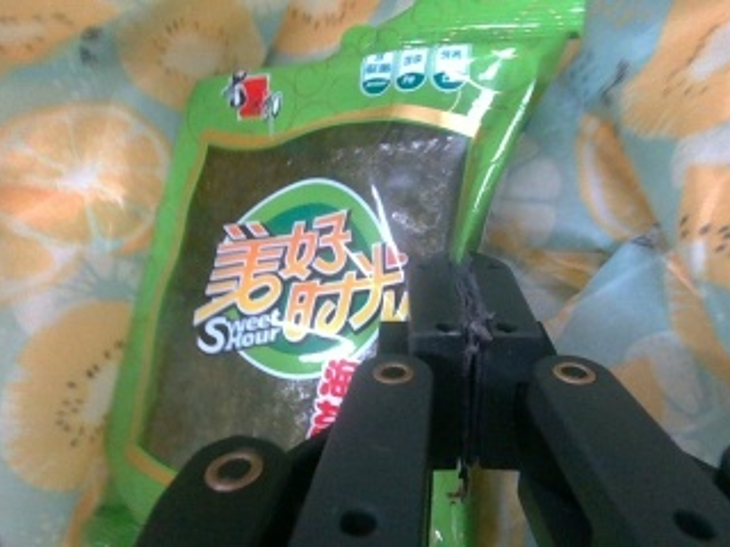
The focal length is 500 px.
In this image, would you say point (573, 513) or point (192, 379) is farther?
point (192, 379)

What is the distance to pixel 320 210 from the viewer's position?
106mm

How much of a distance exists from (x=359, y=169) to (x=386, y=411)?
58 millimetres

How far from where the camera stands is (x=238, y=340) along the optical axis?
10.1cm

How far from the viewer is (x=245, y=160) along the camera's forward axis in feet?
0.392

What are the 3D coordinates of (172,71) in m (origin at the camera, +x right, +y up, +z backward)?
(-0.055, 0.058, -0.146)

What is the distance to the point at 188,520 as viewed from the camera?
0.171ft

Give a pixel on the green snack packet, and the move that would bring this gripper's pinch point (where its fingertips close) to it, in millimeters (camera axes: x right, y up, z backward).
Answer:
(320, 263), offset (-27, 8, 10)

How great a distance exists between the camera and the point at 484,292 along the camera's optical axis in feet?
0.281

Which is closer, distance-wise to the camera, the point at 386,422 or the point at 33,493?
the point at 386,422

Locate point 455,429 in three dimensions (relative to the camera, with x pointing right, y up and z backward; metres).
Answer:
(0.015, -0.025, -0.079)

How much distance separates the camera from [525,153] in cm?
12.3

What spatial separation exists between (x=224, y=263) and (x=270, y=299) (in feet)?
0.053

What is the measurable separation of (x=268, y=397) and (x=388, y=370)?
33 mm

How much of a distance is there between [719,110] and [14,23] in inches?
5.84

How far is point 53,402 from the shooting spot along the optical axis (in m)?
0.125

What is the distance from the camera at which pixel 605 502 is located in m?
0.048

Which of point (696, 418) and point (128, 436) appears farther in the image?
point (128, 436)
